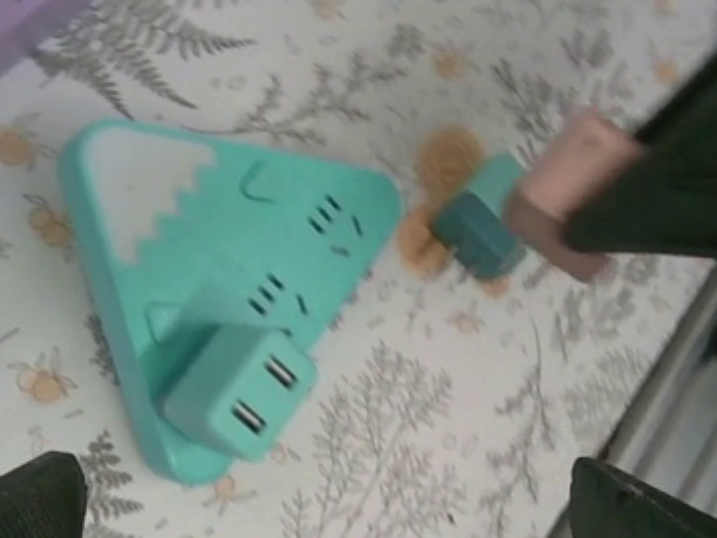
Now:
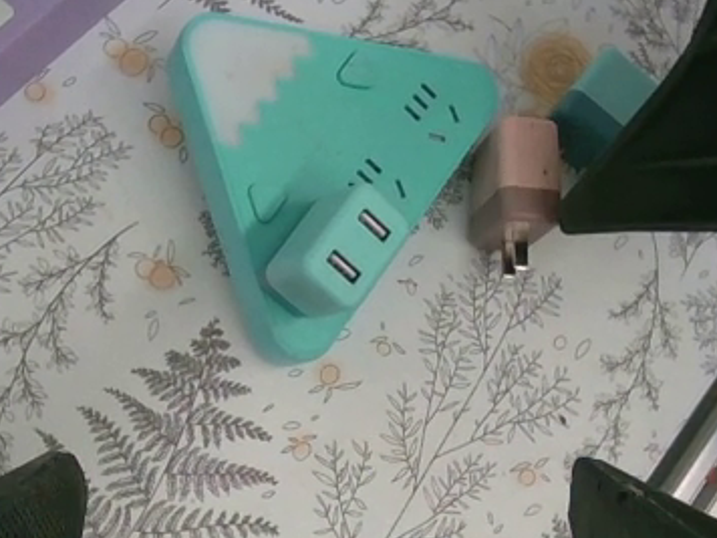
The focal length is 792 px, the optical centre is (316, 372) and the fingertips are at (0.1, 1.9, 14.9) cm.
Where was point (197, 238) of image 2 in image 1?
[84, 345]
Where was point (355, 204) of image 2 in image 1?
[261, 351]
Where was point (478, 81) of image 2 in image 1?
[380, 191]
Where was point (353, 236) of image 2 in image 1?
[258, 385]
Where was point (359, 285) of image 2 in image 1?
[263, 435]
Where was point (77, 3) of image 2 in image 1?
out of view
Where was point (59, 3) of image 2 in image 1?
out of view
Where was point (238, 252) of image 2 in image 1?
[133, 373]
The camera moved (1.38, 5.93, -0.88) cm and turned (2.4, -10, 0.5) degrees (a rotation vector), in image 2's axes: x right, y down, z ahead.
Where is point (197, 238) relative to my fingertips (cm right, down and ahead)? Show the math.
Same point in image 1: (84, 345)
Lens distortion: small
Corrected for the turn = (84, 345) rotated by (-2.4, 10, -0.5) degrees = (228, 380)
Shift in y = 380 − 238 = 142 px
Pixels from centre = 380 − 372 = 8 px
Depth = (focal length × move down − pixels from centre × move ahead) ÷ shift = (792 × 5.93 − 8 × (-0.88)) ÷ 142 = (4696.56 − (-7.04)) ÷ 142 = 4703.6 ÷ 142 = 33.1 cm
Right of the camera = (x − centre x) × depth ÷ focal length = (197 − 316) × 33.1 ÷ 792 = -5.0 cm
Down from the camera = (y − centre y) × depth ÷ focal length = (238 − 372) × 33.1 ÷ 792 = -5.6 cm
Offset = (right, down, depth) − fingertips = (-5.0, -5.6, 33.1) − (0.1, 1.9, 14.9) = (-5.1, -7.5, 18.2) cm
If I closed now, would that point be between the fingertips? no
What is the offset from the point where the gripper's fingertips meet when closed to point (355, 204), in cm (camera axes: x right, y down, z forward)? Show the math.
Same point in image 1: (261, 351)
Lens distortion: small
Corrected for the turn = (261, 351) rotated by (-2.4, 10, -0.5) degrees = (400, 384)
Shift in y = 384 − 204 = 180 px
Pixels from centre = 384 − 372 = 12 px
Depth = (focal length × move down − pixels from centre × move ahead) ÷ shift = (792 × 5.93 − 12 × (-0.88)) ÷ 180 = (4696.56 − (-10.56)) ÷ 180 = 4707.12 ÷ 180 = 26.2 cm
Right of the camera = (x − centre x) × depth ÷ focal length = (355 − 316) × 26.2 ÷ 792 = 1.3 cm
Down from the camera = (y − centre y) × depth ÷ focal length = (204 − 372) × 26.2 ÷ 792 = -5.6 cm
Offset = (right, down, depth) − fingertips = (1.3, -5.6, 26.2) − (0.1, 1.9, 14.9) = (1.2, -7.5, 11.3) cm
If I closed now, would that point be between the fingertips? no
